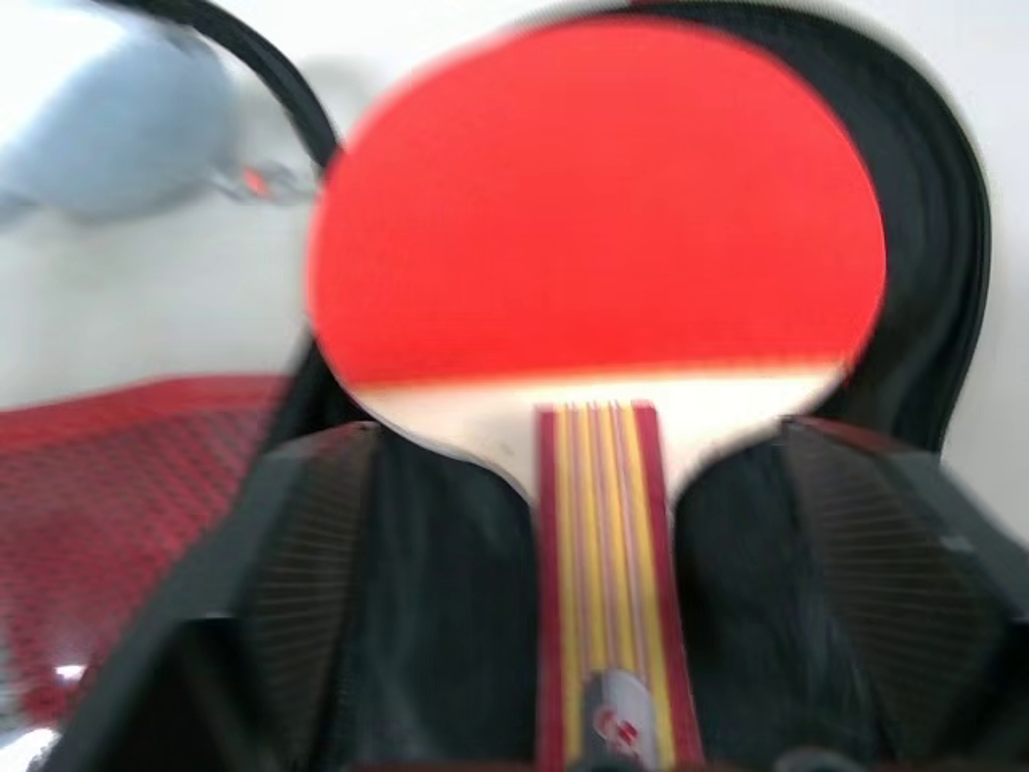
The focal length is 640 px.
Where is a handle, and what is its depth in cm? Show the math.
Location: (598, 549)
Opposite edges: (541, 588), (672, 588)
Apparent size = 672 - 541 = 131 px
Actual size ≈ 2.5 cm
Distance = focal length × actual size / apparent size = 640 × 2.5 / 131 = 12.2 cm
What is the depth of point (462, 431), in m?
0.15
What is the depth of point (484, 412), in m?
0.15
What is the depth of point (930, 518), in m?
0.07
